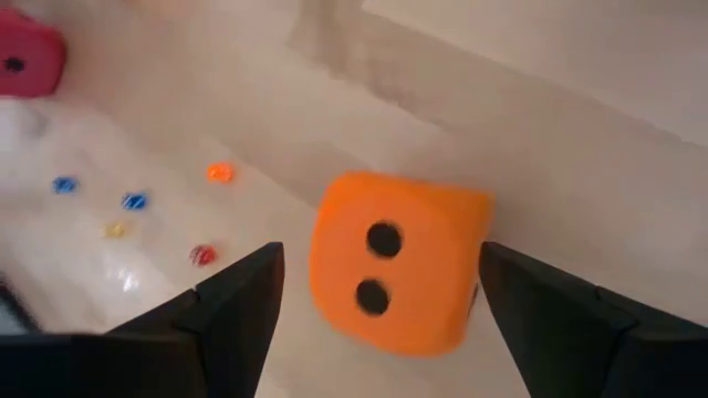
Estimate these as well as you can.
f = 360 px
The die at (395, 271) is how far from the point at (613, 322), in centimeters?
10.7 centimeters.
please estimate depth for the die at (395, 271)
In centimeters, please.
16.4 centimeters.
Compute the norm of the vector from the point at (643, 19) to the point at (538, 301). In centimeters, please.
19.2 centimeters.
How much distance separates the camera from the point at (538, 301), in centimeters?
7.9 centimeters.
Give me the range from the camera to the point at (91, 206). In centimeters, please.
38.8 centimeters.
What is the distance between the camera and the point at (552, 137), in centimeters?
20.4 centimeters.
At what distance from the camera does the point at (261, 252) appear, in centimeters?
9.8 centimeters.
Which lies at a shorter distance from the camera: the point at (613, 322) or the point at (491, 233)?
The point at (613, 322).
